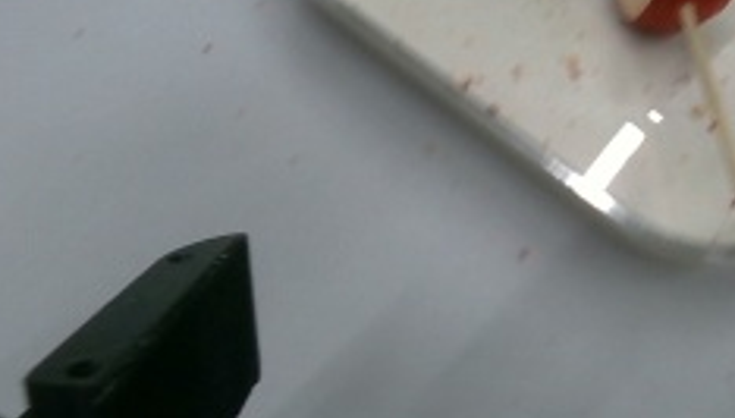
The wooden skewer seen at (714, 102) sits 15 cm from the camera.
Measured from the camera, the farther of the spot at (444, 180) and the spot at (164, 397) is the spot at (444, 180).
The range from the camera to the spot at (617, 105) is 15 cm.
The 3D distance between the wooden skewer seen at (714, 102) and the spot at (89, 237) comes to 14 cm.
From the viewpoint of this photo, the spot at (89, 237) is 15 cm away.
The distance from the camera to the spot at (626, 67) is 16 cm.
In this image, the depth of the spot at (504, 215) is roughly 15 cm.
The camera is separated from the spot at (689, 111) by 15 cm.
